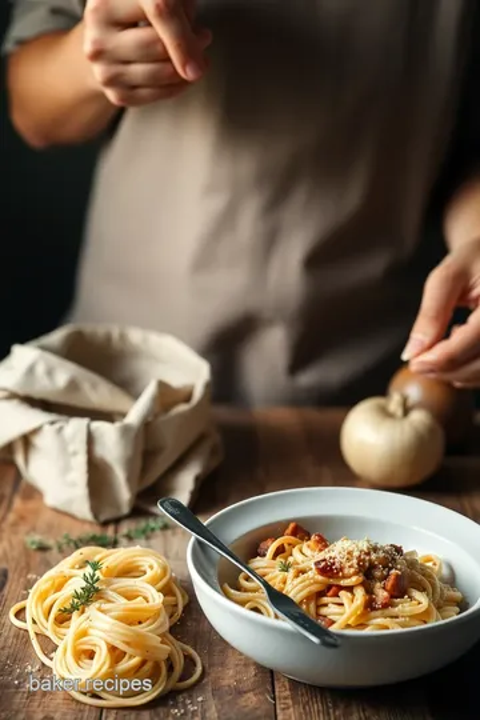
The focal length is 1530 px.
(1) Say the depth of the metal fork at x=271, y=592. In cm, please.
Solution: around 104.0 cm
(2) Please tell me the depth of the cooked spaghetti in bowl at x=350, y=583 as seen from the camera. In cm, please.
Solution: around 107.1 cm
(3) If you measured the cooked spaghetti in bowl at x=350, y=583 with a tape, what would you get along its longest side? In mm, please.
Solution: around 168 mm
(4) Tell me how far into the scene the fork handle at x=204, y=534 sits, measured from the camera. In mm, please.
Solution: around 1106 mm
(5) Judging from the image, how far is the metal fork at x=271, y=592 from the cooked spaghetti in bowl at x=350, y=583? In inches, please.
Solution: around 2.5 in
